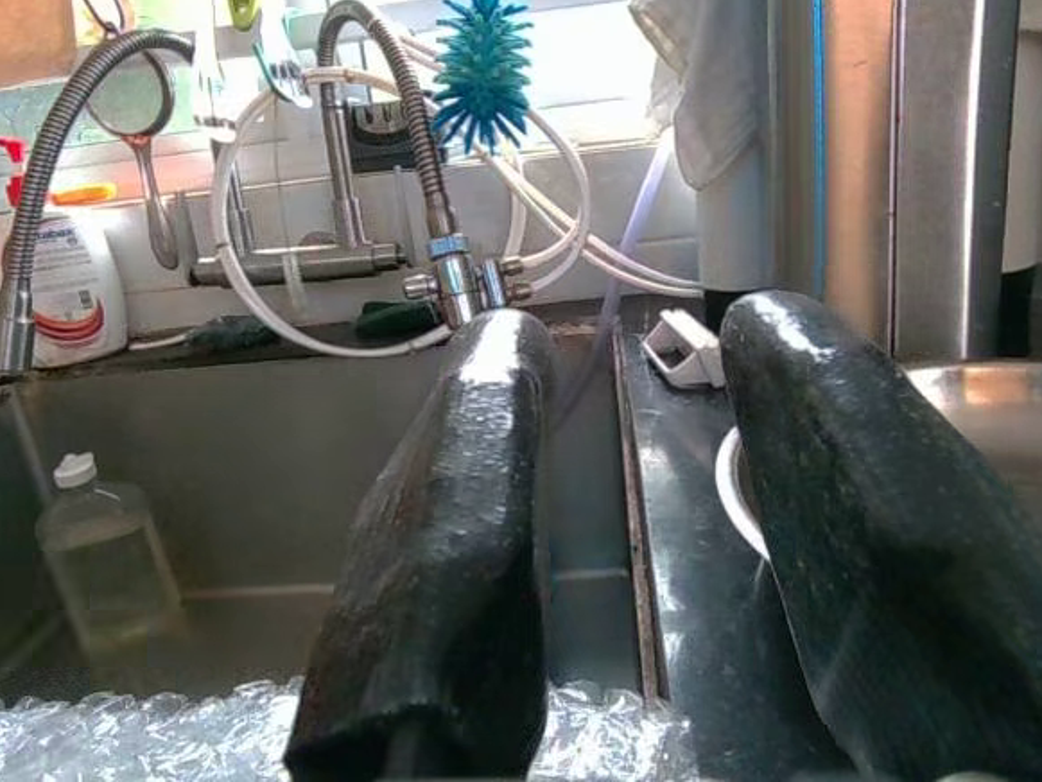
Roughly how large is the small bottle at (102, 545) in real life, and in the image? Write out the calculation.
True size ≈ 16.6 cm
Endpoints: (66, 455), (140, 640)
Apparent size = √((140 − 66)² + (640 − 455)²) = 199 px
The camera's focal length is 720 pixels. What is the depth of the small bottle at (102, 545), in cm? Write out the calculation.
Distance from the camera = focal length × true size ÷ apparent size = 720 × 16.6 ÷ 199 = 60.1 cm
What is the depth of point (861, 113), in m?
0.323
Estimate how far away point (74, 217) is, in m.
0.601
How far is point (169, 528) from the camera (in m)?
0.621
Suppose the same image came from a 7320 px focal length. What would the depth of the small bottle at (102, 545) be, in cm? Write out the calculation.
Distance from the camera = focal length × true size ÷ apparent size = 7320 × 16.6 ÷ 199 = 610.6 cm
